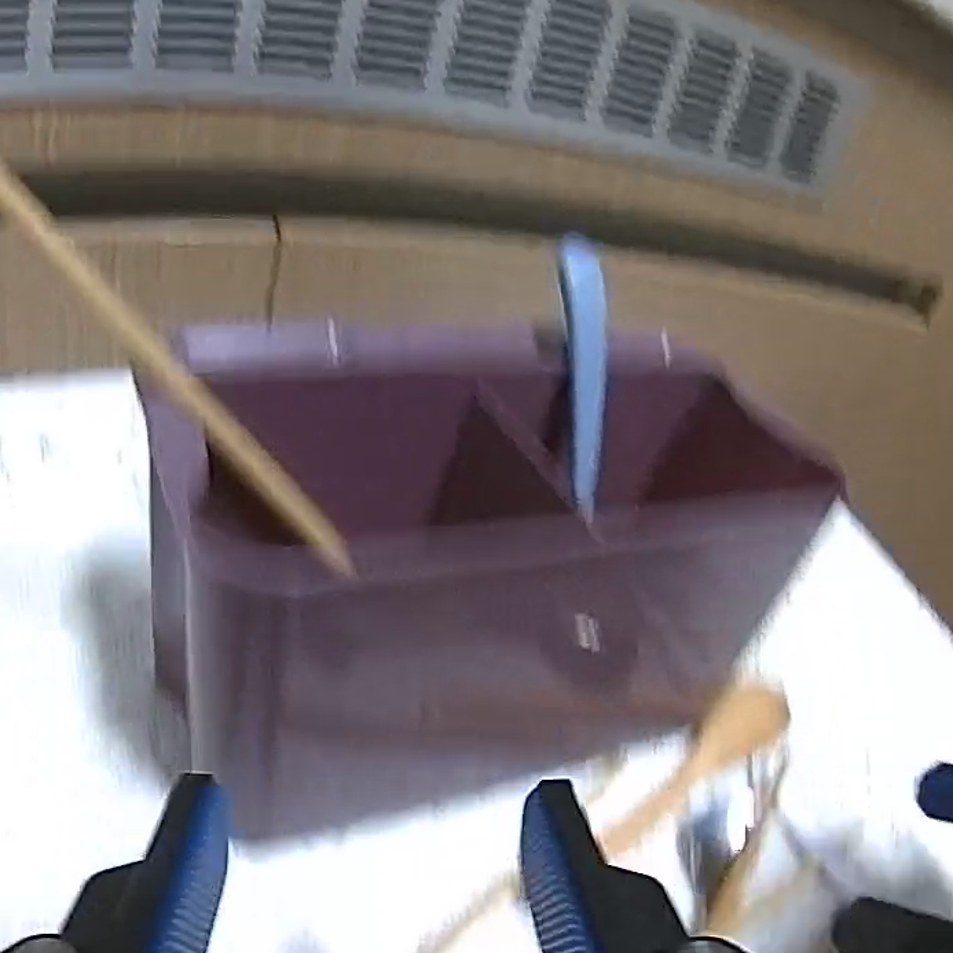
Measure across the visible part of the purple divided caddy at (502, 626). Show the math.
True size ≈ 13.6 cm
Endpoints: (487, 330), (512, 795)
Size in the image = √((512 - 487)² + (795 - 330)²) = 466 px
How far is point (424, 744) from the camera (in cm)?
20.8
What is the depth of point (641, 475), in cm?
27.8
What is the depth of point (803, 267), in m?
0.411
